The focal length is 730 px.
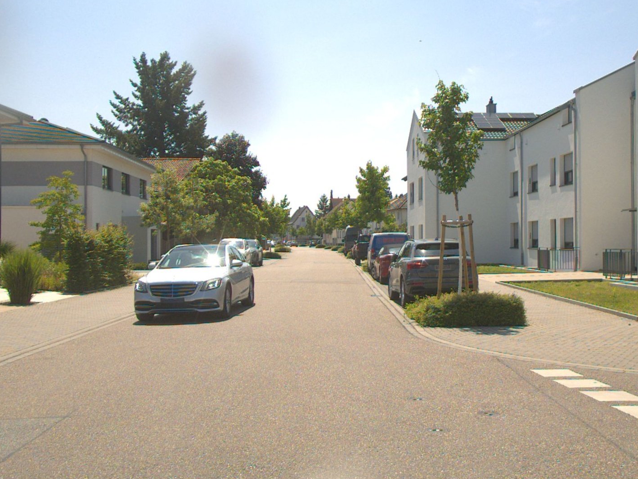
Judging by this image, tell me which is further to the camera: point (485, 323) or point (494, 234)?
point (494, 234)

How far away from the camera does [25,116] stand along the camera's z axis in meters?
28.5

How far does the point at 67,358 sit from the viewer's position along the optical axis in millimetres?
10424

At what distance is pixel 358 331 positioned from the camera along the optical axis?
12.8m

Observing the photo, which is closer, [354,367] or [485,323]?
[354,367]

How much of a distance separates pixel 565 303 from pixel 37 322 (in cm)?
1178

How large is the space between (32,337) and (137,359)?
148 inches

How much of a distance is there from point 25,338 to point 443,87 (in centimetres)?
901

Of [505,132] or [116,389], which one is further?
[505,132]

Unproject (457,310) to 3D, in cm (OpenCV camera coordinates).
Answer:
(256, 125, 1337)

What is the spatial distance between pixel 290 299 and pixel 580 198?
16.8 meters

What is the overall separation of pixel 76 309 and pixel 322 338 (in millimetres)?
8706

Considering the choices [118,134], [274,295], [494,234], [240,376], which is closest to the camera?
[240,376]

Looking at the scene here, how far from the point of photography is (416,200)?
4760 centimetres

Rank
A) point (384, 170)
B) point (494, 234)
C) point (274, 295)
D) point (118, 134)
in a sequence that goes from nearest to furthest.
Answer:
point (274, 295), point (384, 170), point (494, 234), point (118, 134)

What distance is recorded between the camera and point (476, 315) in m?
13.3

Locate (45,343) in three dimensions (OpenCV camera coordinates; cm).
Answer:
(-448, 162, 1228)

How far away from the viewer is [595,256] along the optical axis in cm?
3128

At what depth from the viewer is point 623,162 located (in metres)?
31.2

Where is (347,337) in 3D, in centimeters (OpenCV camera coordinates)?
(47, 153, 1197)

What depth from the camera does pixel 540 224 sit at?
3723cm

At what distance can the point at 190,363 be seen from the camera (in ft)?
31.4

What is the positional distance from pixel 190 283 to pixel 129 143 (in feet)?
218
